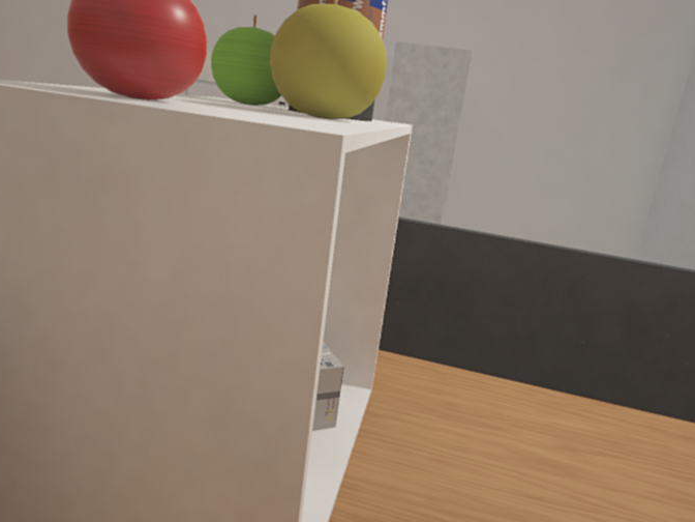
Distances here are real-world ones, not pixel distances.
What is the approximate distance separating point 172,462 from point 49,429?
2.91 inches

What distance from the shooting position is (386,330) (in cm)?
102.0

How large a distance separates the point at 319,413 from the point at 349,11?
35.9 cm

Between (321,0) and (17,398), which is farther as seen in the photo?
(321,0)

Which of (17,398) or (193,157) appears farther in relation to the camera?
(17,398)

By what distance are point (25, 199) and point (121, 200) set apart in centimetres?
5.2

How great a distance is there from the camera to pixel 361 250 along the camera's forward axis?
1.874 feet

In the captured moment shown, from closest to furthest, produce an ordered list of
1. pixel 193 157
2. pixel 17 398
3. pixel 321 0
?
pixel 193 157, pixel 17 398, pixel 321 0

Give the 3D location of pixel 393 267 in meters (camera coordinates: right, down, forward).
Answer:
(0.086, 0.013, 0.985)

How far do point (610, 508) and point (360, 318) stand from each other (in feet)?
0.992

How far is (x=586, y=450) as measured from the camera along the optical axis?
0.559 meters

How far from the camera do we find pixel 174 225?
25.1cm

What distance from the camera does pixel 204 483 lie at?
287mm

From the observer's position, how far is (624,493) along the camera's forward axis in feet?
1.630

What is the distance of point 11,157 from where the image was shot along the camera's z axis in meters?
0.259

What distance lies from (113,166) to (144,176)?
1.6 cm

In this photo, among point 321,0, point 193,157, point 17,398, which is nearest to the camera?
point 193,157

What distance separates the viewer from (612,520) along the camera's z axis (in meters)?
0.460

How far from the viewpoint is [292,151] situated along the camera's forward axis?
230mm

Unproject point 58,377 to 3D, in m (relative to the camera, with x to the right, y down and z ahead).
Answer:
(-0.155, 0.063, 0.289)

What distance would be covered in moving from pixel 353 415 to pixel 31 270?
0.365m

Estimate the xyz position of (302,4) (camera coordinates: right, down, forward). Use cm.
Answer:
(-3.7, -20.9, 43.2)
